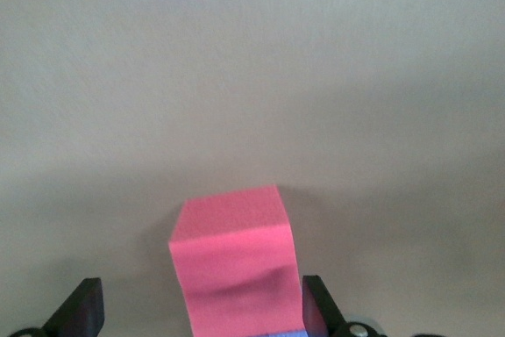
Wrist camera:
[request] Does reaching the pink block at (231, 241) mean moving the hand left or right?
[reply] The answer is right.
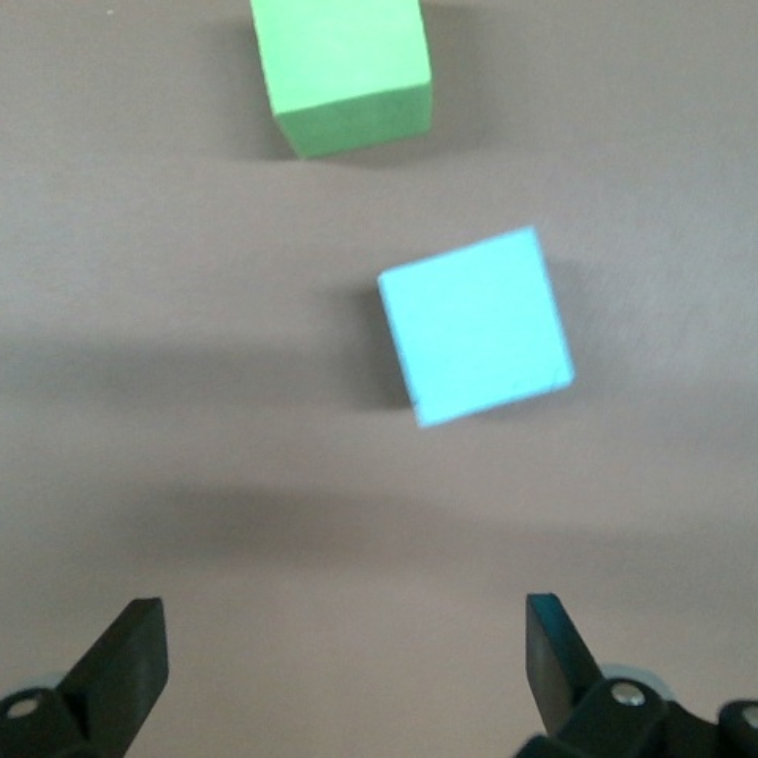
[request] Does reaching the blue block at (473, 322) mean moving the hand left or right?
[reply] The answer is right.
